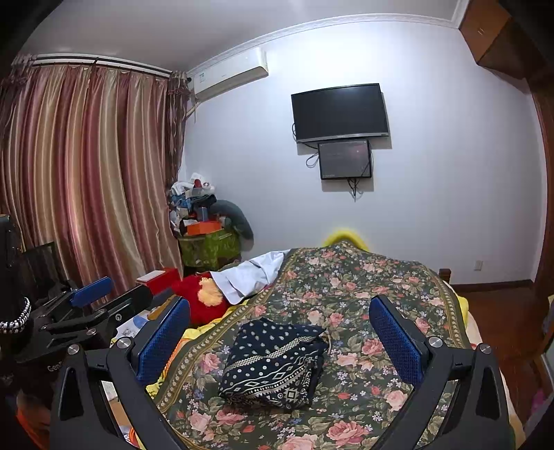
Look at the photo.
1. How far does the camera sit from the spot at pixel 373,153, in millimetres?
That's 1452 mm.
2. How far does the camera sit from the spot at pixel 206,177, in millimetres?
That's 2154 mm.
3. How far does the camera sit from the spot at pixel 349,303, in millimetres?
That's 612 mm.
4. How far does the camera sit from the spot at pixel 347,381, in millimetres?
That's 348 mm.
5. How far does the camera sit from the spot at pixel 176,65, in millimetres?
That's 1662 mm.
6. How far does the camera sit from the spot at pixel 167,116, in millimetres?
That's 1843 mm.
